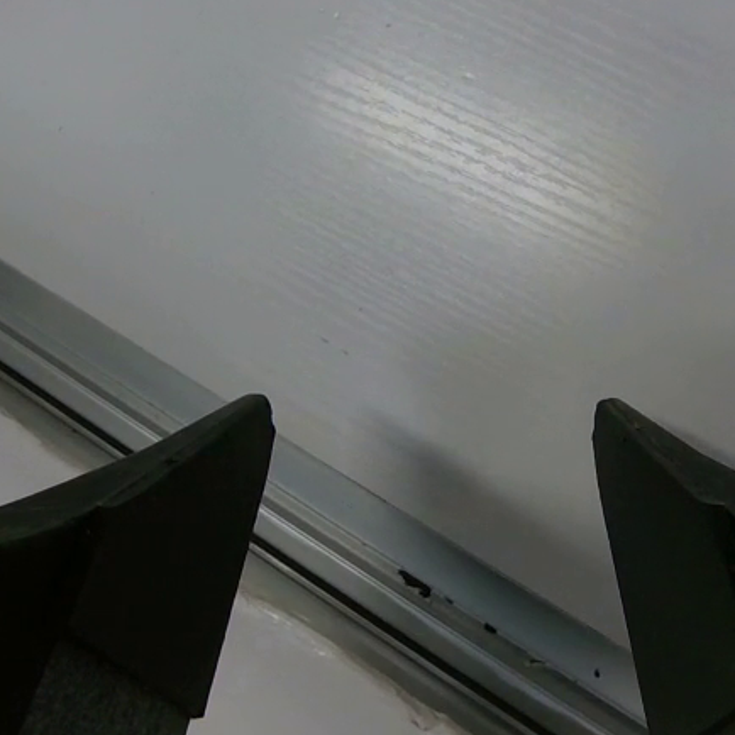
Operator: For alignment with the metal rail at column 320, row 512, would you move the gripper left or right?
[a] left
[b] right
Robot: a
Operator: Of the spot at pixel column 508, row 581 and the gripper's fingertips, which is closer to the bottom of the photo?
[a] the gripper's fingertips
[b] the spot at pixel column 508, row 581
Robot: b
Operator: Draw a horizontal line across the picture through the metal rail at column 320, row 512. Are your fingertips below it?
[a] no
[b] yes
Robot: a
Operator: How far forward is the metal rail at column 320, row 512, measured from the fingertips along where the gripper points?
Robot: 0.2 in
